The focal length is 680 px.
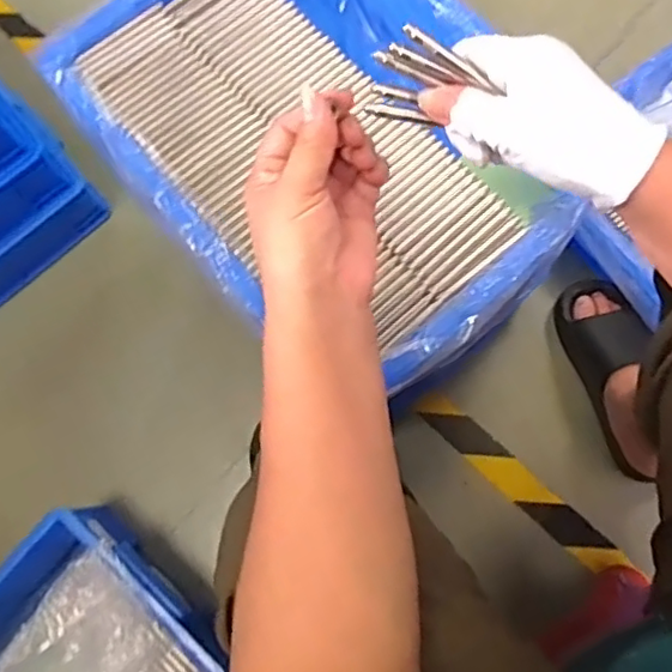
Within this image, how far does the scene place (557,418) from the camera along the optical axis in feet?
2.880

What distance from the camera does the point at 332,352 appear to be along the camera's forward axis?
14.19 inches

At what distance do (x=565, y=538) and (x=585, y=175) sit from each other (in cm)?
63.5

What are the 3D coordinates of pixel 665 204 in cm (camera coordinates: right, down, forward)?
(16.3, -6.5, 32.2)

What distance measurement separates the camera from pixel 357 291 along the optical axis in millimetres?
373

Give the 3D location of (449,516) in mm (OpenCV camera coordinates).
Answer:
(138, 211, 850)

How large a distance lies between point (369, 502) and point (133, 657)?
19.73 inches

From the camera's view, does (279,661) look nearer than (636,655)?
No

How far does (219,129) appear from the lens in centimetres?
56.0

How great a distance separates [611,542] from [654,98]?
1.849 feet

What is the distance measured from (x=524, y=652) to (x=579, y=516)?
1.216 ft

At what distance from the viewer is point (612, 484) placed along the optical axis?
852mm

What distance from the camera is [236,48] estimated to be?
0.580 metres

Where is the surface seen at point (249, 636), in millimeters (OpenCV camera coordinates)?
(-41, 145, 368)

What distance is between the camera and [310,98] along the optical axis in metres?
0.356

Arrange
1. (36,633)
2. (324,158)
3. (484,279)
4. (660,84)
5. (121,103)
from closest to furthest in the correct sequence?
1. (324,158)
2. (484,279)
3. (121,103)
4. (36,633)
5. (660,84)

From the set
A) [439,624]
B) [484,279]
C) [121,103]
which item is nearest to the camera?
[439,624]

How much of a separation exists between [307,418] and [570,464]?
0.607 meters

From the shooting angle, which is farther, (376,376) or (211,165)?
(211,165)

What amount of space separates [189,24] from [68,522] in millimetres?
532

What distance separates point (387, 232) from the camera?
532 mm

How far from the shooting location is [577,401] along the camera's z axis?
878 mm

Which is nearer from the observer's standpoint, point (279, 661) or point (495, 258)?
point (279, 661)
